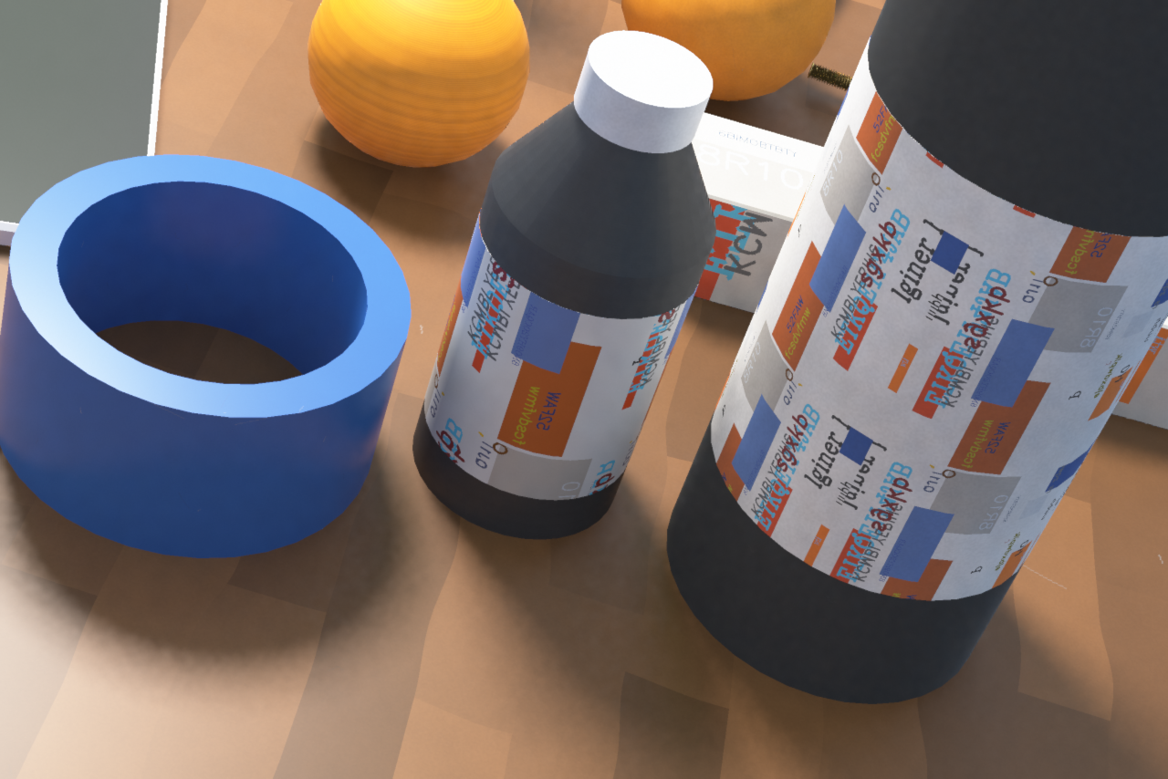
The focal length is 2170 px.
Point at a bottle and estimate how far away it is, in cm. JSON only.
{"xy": [571, 297], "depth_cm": 51.0}
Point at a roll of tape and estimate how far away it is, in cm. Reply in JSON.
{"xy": [178, 432], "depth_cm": 49.9}
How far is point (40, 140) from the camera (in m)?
0.62
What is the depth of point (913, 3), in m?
0.46
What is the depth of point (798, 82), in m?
0.77
